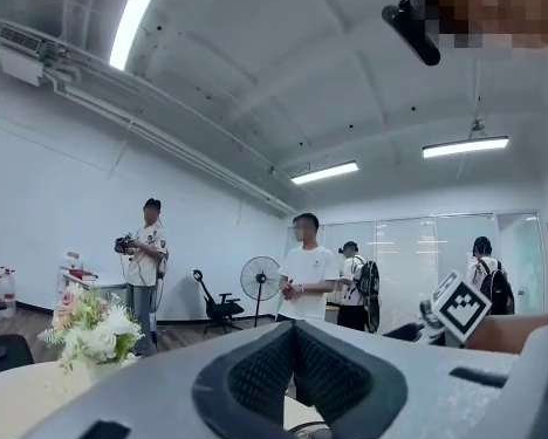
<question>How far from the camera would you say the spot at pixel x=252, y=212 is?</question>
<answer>Around 4.25 metres</answer>
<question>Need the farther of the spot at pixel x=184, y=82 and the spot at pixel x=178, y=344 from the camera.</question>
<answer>The spot at pixel x=184, y=82</answer>
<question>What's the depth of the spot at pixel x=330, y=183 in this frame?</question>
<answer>Around 4.32 metres</answer>
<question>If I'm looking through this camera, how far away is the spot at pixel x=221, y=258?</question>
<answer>Around 3.48 metres</answer>
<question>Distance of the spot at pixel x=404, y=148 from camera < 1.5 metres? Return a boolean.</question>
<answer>False</answer>
